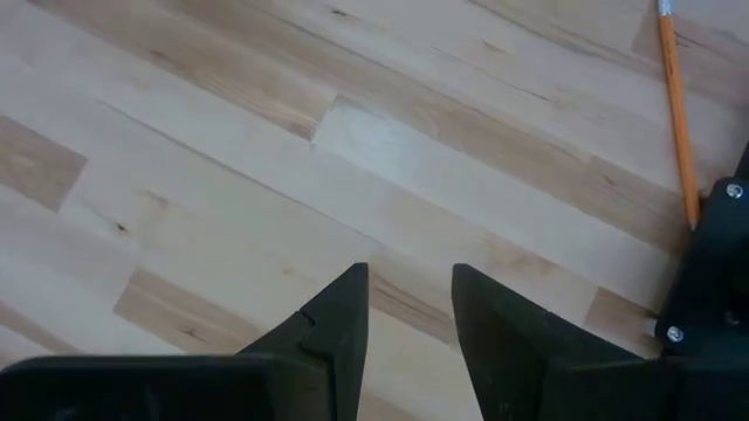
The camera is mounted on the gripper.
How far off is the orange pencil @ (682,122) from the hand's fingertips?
30.1 cm
